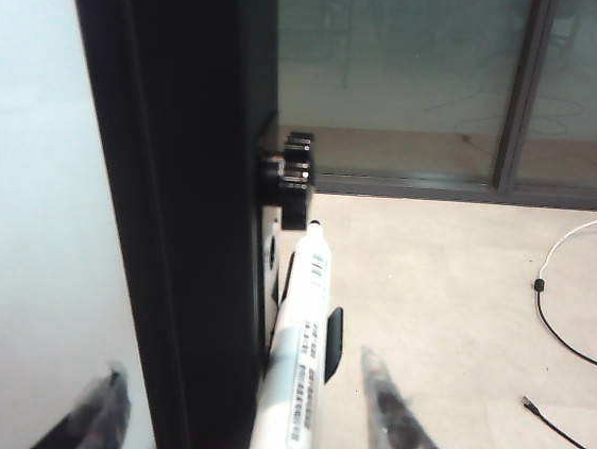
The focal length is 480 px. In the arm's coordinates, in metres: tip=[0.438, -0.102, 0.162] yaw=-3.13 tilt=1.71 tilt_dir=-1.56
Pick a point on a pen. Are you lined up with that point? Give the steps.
Pen: at (302, 333)
Where the gripper would land if lowered vertically: (245, 427)
Gap right in the image ≈ 0.011 m
Gap up in the image ≈ 0.027 m
Image right, in the arm's axes = (cos(yaw), sin(yaw)) = (cos(-3.13), sin(-3.13)) = (-1.000, -0.012)
Image up, in the arm's axes = (-sin(yaw), cos(yaw)) = (0.012, -1.000)
Move = gap right · image right + gap up · image up = 0.011 · (-1.000, -0.012) + 0.027 · (0.012, -1.000) = (-0.011, -0.027) m
New position = tip + move = (0.438, -0.102) + (-0.011, -0.027) = (0.427, -0.129) m
Length of the move = √((-0.011)² + (-0.027)²) = 0.029 m
Lined up (within 0.02 m)? 0.029 ≥ 0.02, so no
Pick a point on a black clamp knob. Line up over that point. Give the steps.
Black clamp knob: at (291, 166)
Where the gripper would land if lowered vertically: (245, 427)
Gap right in the image ≈ 0.007 m
Gap up in the image ≈ 0.020 m
Image right, in the arm's axes = (cos(yaw), sin(yaw)) = (cos(-3.13), sin(-3.13)) = (-1.000, -0.012)
Image up, in the arm's axes = (-sin(yaw), cos(yaw)) = (0.012, -1.000)
Move = gap right · image right + gap up · image up = 0.007 · (-1.000, -0.012) + 0.020 · (0.012, -1.000) = (-0.007, -0.020) m
New position = tip + move = (0.438, -0.102) + (-0.007, -0.020) = (0.431, -0.122) m
Length of the move = √((-0.007)² + (-0.020)²) = 0.021 m
Already lined up (within 0.02 m)? 0.021 ≥ 0.02, so no
